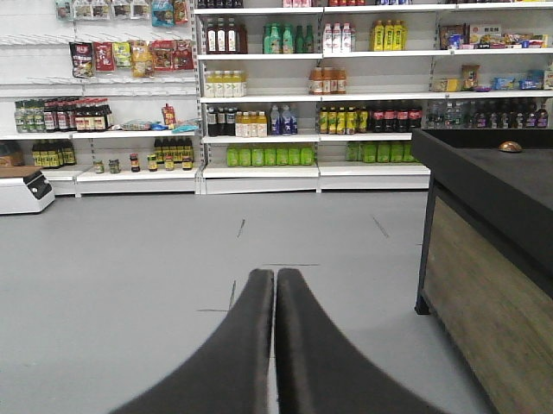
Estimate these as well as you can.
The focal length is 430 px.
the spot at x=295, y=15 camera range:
318 cm
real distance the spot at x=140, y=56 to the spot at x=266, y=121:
109 cm
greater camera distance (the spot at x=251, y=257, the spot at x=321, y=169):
the spot at x=321, y=169
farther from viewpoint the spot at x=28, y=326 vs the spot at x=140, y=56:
the spot at x=140, y=56
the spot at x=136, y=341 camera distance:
160 cm
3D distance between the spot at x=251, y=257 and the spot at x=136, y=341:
78 cm
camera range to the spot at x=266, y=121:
318 cm
